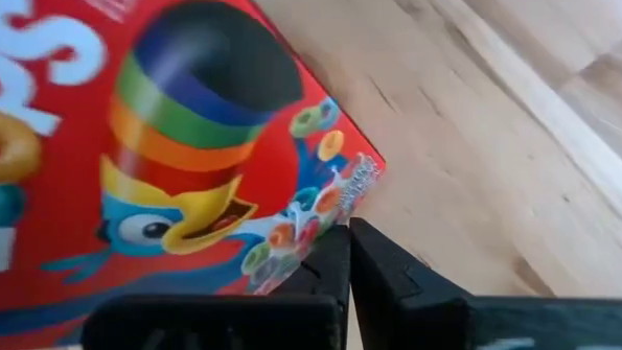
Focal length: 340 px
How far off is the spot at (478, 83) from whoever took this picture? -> 12.6 cm from the camera.
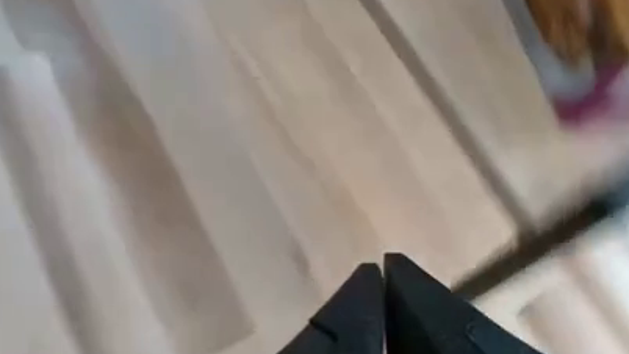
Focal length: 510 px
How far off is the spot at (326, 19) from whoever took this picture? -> 37.3 cm from the camera.
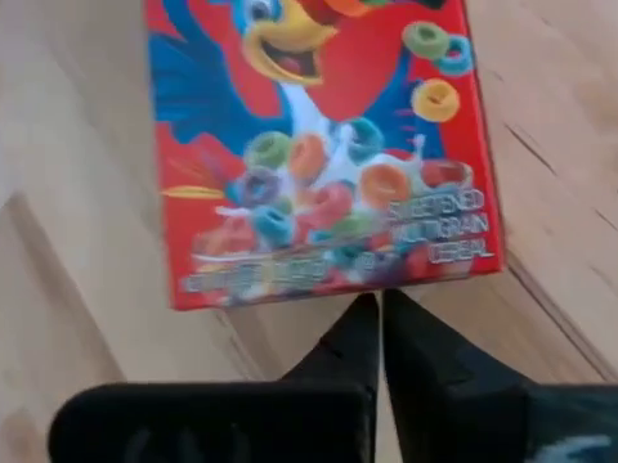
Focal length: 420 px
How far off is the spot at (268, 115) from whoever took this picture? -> 8.9 cm from the camera.
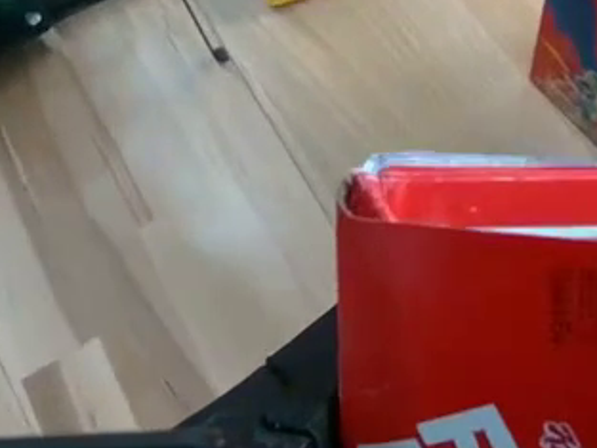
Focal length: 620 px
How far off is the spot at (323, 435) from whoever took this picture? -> 6.2 cm from the camera.
